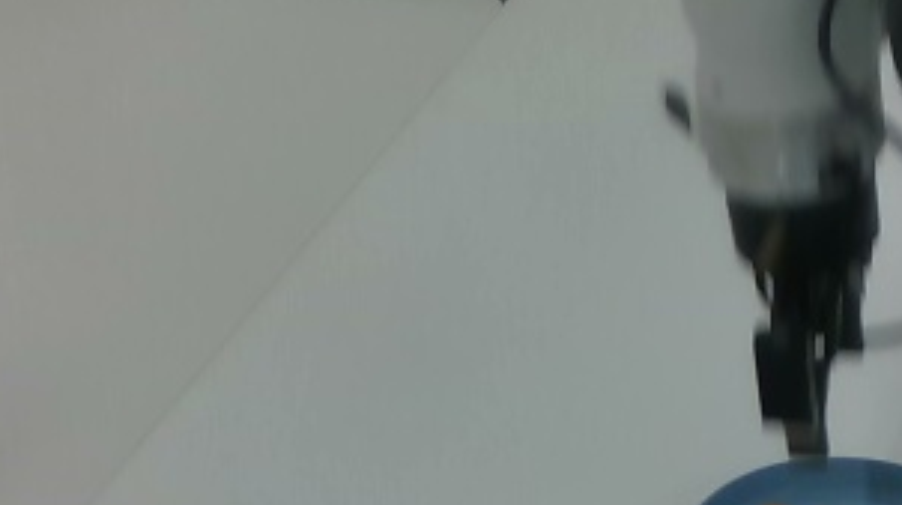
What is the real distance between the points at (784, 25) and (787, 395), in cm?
19.5
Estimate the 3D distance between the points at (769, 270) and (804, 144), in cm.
8.2
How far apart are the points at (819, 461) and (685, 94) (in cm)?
20.9
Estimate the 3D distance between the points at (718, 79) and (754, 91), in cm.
2.0
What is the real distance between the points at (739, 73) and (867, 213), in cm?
11.0
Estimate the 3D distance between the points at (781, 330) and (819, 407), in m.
0.054
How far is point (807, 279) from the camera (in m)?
0.906
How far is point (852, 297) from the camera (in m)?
0.992
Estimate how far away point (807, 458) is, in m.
0.958
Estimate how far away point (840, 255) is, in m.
0.899
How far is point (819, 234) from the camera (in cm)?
88.9
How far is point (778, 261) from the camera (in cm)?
90.4
